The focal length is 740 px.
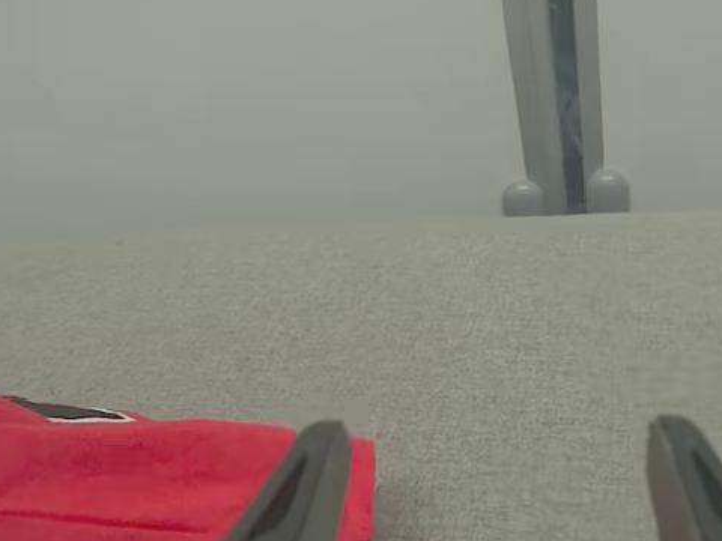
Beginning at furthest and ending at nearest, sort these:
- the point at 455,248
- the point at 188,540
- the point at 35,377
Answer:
the point at 455,248
the point at 35,377
the point at 188,540

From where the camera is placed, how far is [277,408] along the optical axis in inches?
11.42

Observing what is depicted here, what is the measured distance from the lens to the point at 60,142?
0.796m

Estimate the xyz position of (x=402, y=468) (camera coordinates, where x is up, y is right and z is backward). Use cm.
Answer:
(-6.7, 1.3, -24.7)

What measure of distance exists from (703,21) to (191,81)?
0.435 meters

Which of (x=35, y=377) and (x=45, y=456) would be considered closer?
(x=45, y=456)

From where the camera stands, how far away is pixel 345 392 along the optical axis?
0.947 ft

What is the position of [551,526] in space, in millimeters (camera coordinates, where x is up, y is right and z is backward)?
(-77, 56, -211)

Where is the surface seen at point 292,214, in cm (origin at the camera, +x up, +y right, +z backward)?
(5.3, -6.6, -77.1)

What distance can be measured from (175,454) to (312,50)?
521mm

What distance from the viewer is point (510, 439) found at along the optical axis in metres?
0.246

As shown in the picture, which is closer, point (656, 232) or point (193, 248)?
point (656, 232)

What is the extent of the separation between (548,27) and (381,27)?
0.135m

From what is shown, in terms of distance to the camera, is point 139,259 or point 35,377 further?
point 139,259

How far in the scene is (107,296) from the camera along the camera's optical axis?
40.7cm

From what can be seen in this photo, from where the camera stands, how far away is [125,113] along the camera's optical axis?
0.756m

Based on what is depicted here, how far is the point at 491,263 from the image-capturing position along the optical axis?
0.358 metres

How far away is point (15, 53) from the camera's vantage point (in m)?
0.752

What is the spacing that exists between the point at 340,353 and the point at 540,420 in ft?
0.313

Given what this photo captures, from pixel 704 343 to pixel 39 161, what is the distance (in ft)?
2.363

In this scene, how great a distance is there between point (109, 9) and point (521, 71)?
350mm

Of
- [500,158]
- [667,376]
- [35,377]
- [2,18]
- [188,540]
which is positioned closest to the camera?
[188,540]

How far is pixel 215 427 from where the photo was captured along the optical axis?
0.204 metres
